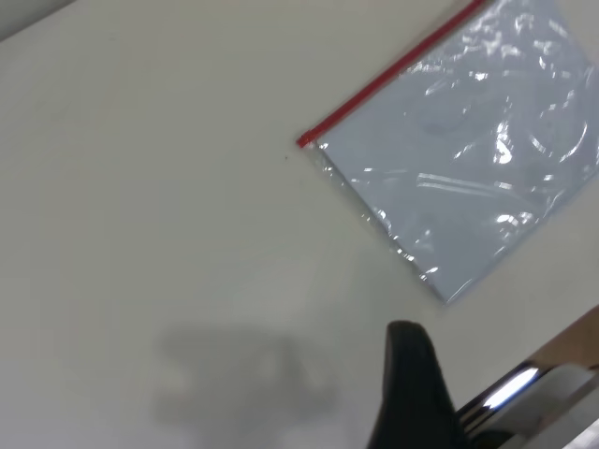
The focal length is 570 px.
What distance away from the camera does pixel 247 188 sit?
0.595 metres

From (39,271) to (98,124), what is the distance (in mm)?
158

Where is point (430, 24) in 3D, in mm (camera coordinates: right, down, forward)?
(140, -233, 649)

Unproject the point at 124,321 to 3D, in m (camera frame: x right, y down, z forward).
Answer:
(-0.176, 0.088, 0.560)

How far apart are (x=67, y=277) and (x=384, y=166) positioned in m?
0.338

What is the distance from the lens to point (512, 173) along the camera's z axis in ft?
2.036

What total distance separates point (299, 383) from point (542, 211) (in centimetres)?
31.4

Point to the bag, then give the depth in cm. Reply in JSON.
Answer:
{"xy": [468, 158], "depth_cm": 61.8}

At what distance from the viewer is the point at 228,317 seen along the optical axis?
0.571 metres

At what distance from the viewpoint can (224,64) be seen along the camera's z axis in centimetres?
61.6

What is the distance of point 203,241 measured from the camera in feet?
1.909

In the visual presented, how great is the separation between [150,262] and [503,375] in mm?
374

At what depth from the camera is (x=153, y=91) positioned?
1.978ft

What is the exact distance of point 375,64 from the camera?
634mm

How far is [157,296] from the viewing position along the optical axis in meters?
0.568
